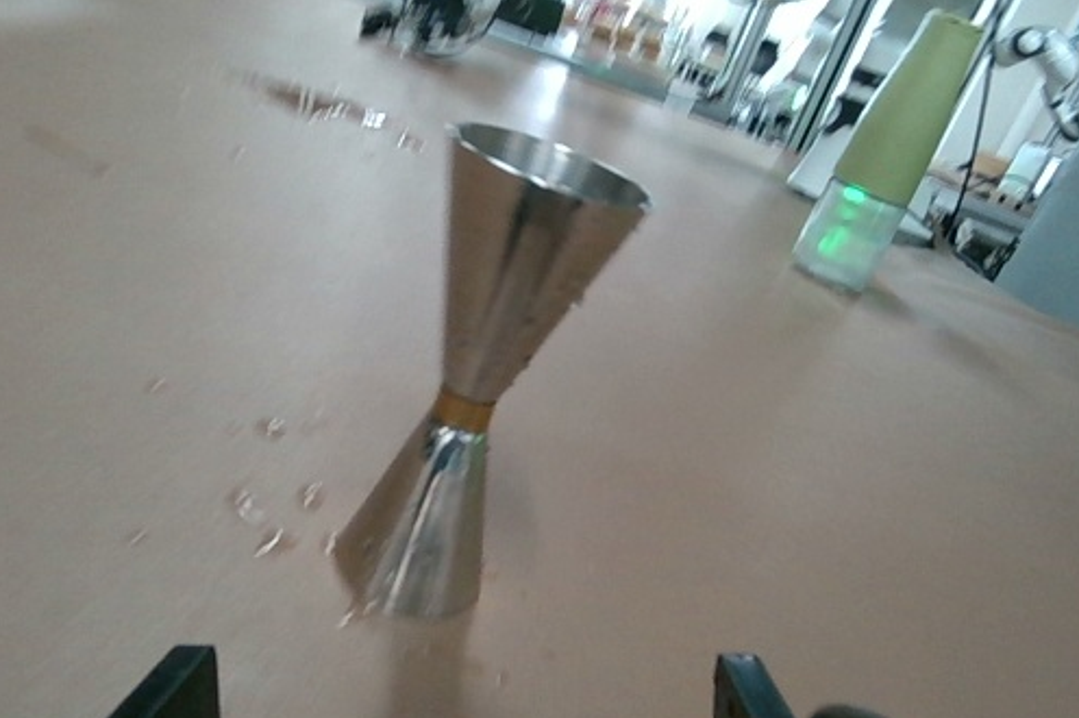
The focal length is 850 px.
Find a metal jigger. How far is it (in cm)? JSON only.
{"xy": [540, 214], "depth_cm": 16.9}
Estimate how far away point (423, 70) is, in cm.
107.2
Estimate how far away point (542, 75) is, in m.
1.485
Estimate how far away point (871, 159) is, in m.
0.707
